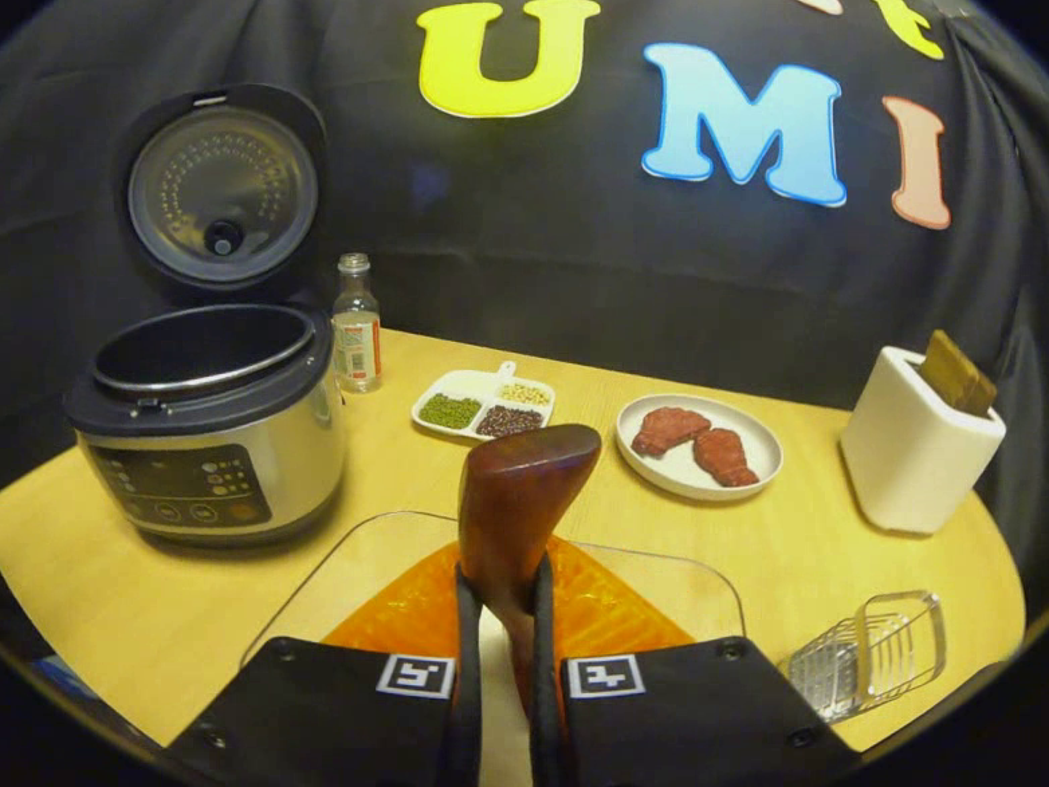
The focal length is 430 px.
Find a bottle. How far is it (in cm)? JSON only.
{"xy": [356, 325], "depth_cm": 50.9}
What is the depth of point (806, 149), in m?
0.535
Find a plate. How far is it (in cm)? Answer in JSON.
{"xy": [699, 465], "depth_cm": 42.5}
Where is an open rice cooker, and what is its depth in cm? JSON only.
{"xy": [209, 432], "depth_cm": 20.2}
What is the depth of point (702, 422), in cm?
48.5
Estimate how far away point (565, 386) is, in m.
0.612
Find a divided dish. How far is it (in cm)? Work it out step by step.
Location: (484, 402)
Opposite edges: (411, 414), (555, 392)
Size in pixels = sqrt((555 - 411)^2 + (414 - 392)^2) = 146 px
True size ≈ 18.9 cm
Distance from the camera = focal length * true size / size in pixels = 430 * 18.9 / 146 = 55.7 cm
